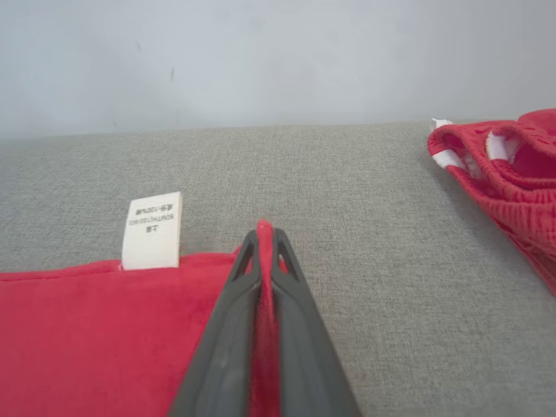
[request] How far is the point at column 447, row 229 from where the picture was taken? A rough figure will do.
[reply] 167 mm
[request] nearer the camera? the point at column 479, row 268 or the point at column 234, row 197
[reply] The point at column 479, row 268
[request] From this vantage point, how far off is the point at column 452, row 259? A rough figure will do.
[reply] 151 mm
